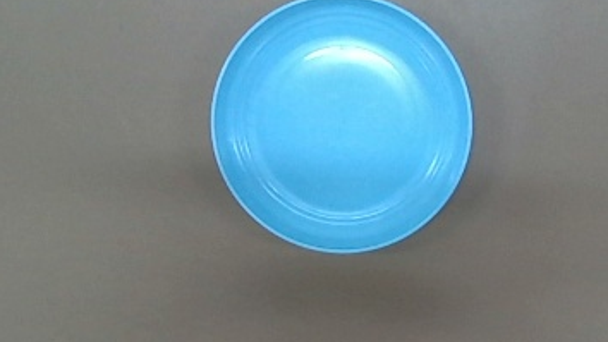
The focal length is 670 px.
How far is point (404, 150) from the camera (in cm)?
52.1
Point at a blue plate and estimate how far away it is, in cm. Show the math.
Pixel: (342, 124)
Edge pixels: (212, 123), (473, 123)
Span in the image = 473 - 212 = 261 px
Physical span ~ 19.8 cm
Depth = focal length * physical span / span in the image = 670 * 19.8 / 261 = 50.8 cm
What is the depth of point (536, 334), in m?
0.560
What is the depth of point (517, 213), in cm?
53.8
